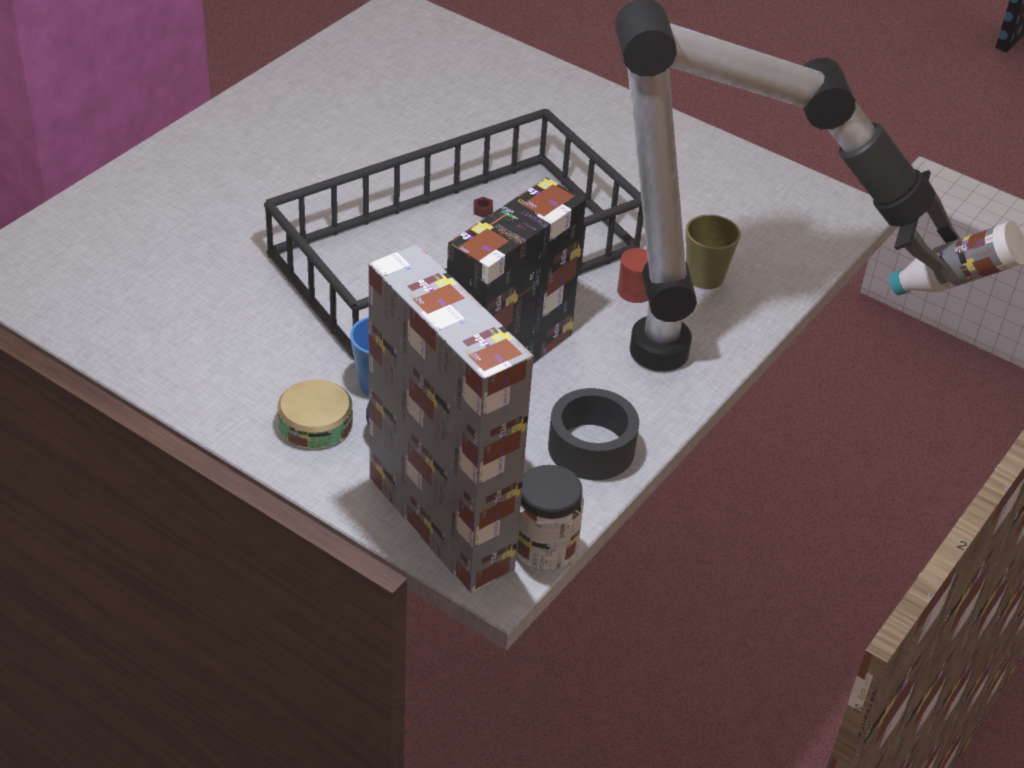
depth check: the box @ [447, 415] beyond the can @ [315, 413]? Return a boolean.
False
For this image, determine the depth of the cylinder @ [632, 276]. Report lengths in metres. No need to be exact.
About 2.1 m.
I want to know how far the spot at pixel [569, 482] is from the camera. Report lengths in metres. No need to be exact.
About 1.7 m.
